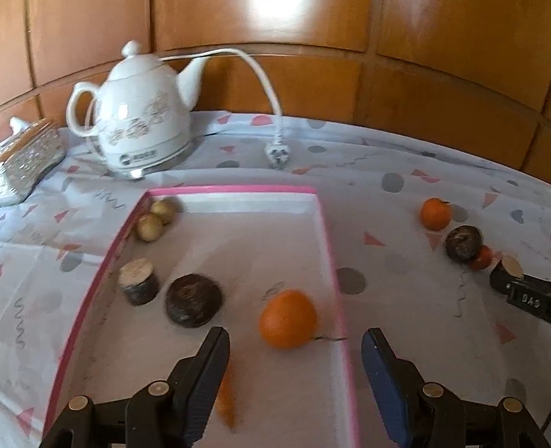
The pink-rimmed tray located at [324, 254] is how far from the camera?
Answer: About 8.9 inches.
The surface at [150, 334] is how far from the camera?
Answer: About 7.4 inches.
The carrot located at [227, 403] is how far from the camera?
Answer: About 5.7 inches.
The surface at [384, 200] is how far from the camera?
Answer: About 13.2 inches.
